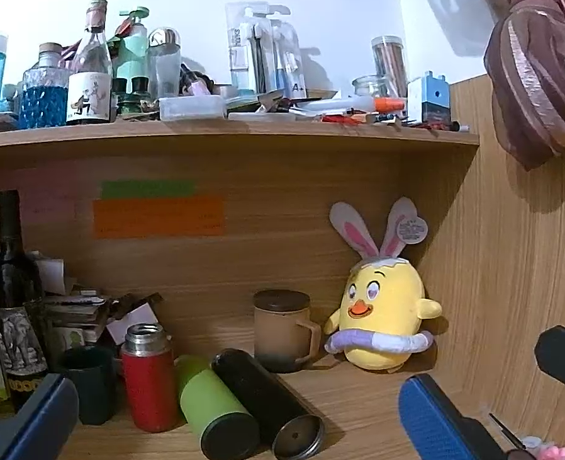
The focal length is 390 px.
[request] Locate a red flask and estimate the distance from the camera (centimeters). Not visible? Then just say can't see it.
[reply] 148,377, 38.9 centimetres
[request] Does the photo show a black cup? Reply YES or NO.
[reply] YES.
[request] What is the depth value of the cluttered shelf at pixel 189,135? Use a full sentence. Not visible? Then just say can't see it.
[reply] Along the camera's viewing axis, the cluttered shelf at pixel 189,135 is 38.6 centimetres out.
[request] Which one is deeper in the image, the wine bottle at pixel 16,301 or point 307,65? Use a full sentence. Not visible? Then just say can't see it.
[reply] For point 307,65 versus the wine bottle at pixel 16,301, the deeper object is point 307,65.
